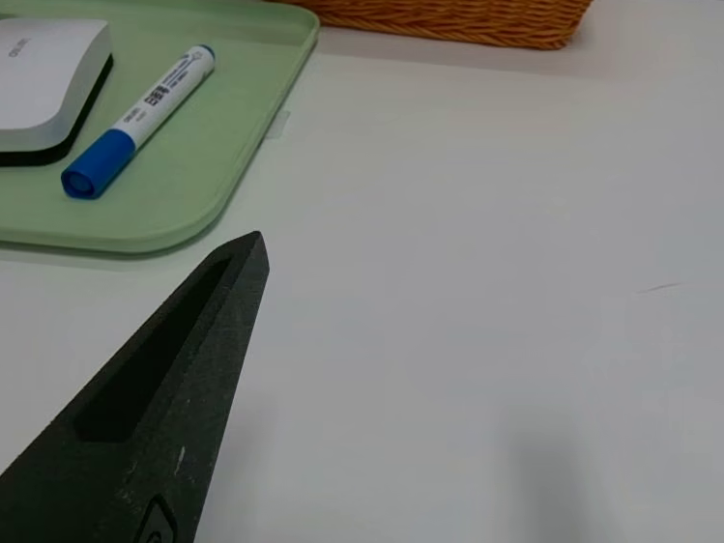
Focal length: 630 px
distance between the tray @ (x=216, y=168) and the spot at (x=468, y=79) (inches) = 6.9
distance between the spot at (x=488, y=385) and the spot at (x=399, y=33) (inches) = 12.4
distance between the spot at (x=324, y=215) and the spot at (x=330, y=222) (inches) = 0.2
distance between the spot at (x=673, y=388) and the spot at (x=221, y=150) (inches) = 9.5
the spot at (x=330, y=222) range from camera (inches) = 11.4
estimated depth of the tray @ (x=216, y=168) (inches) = 12.6
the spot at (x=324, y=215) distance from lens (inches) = 11.6
